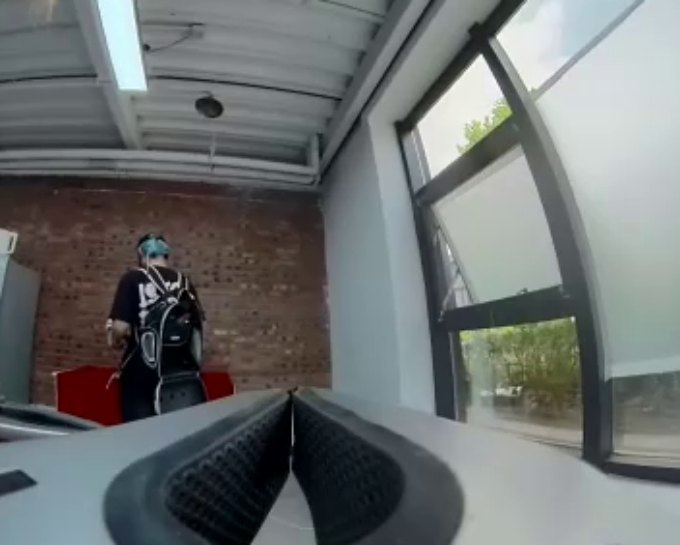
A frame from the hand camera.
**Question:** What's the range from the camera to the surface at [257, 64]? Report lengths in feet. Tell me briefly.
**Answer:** Close to 5.9 ft.

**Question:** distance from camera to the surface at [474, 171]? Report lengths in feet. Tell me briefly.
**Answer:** Roughly 5.1 ft from the viewpoint.

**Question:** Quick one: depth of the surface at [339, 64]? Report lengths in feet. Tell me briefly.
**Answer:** 6.2 ft or so.

